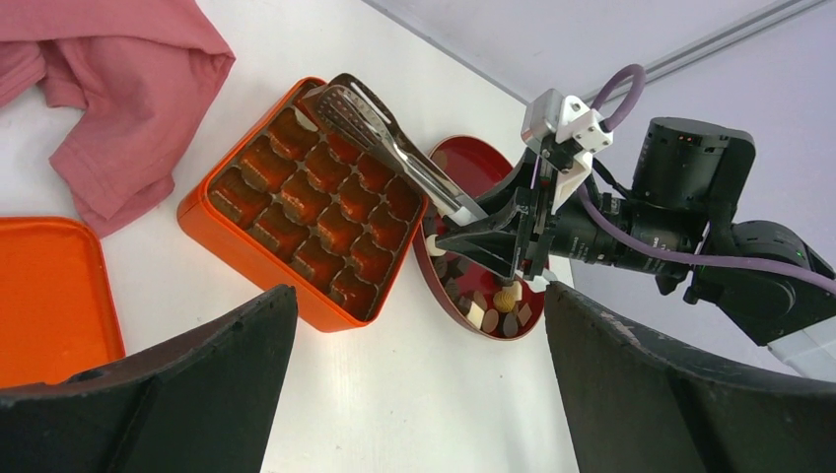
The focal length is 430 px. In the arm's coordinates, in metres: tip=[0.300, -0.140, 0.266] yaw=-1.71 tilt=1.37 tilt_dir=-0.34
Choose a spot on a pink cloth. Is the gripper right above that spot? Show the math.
Pink cloth: pixel (129, 59)
Where the gripper would land: (187, 360)
Gap right in the image ≈ -0.093 m
Gap up in the image ≈ 0.192 m
Image right, in the arm's axes = (cos(yaw), sin(yaw)) = (cos(-1.71), sin(-1.71)) = (-0.139, -0.990)
Image up, in the arm's axes = (-sin(yaw), cos(yaw)) = (0.990, -0.139)
Move = gap right × image right + gap up × image up = -0.093 × (-0.139, -0.990) + 0.192 × (0.990, -0.139) = (0.203, 0.065) m
Target = tip + move = (0.300, -0.140) + (0.203, 0.065) = (0.503, -0.075) m
Length of the move = √(0.203² + 0.065²) = 0.213 m
Lined up (within 0.02 m)? 0.213 ≥ 0.02, so no
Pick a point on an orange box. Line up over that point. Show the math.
Orange box: pixel (303, 212)
Where the gripper would land: (187, 360)
Gap right in the image ≈ 0.057 m
Gap up in the image ≈ 0.126 m
Image right, in the arm's axes = (cos(yaw), sin(yaw)) = (cos(-1.71), sin(-1.71)) = (-0.139, -0.990)
Image up, in the arm's axes = (-sin(yaw), cos(yaw)) = (0.990, -0.139)
Move = gap right × image right + gap up × image up = 0.057 × (-0.139, -0.990) + 0.126 × (0.990, -0.139) = (0.117, -0.074) m
Target = tip + move = (0.300, -0.140) + (0.117, -0.074) = (0.417, -0.214) m
Length of the move = √(0.117² + (-0.074)²) = 0.138 m
Lined up before moving (within 0.02 m)? 0.138 ≥ 0.02, so no
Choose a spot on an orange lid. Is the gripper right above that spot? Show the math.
Orange lid: pixel (59, 325)
Where the gripper would land: (187, 360)
Gap right in the image ≈ -0.080 m
Gap up in the image ≈ 0.014 m
Image right, in the arm's axes = (cos(yaw), sin(yaw)) = (cos(-1.71), sin(-1.71)) = (-0.139, -0.990)
Image up, in the arm's axes = (-sin(yaw), cos(yaw)) = (0.990, -0.139)
Move = gap right × image right + gap up × image up = -0.080 × (-0.139, -0.990) + 0.014 × (0.990, -0.139) = (0.025, 0.077) m
Target = tip + move = (0.300, -0.140) + (0.025, 0.077) = (0.325, -0.063) m
Length of the move = √(0.025² + 0.077²) = 0.081 m
Lined up (within 0.02 m)? 0.081 ≥ 0.02, so no
